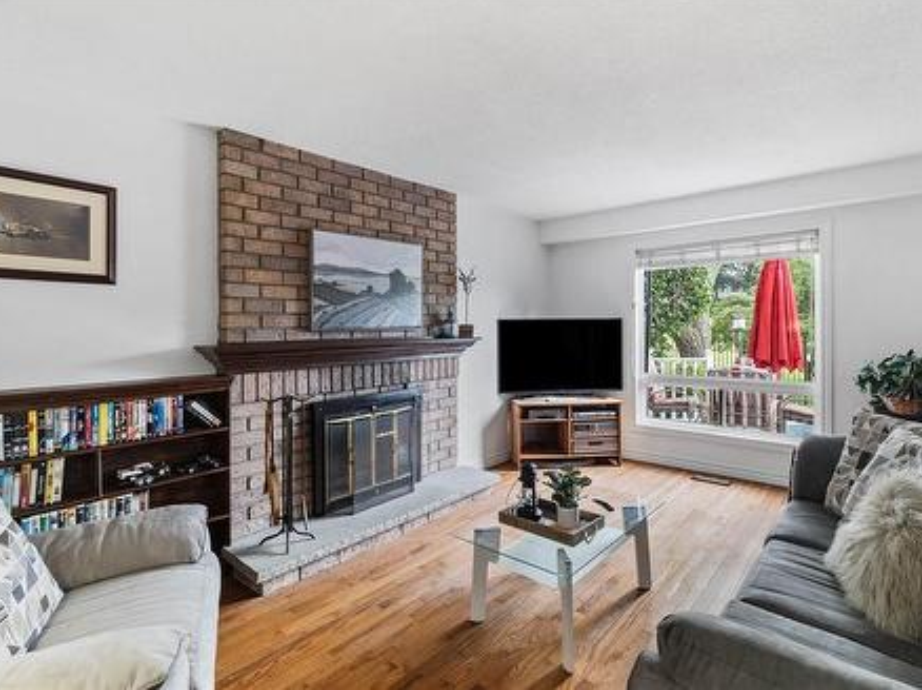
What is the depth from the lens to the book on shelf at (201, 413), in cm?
257.8
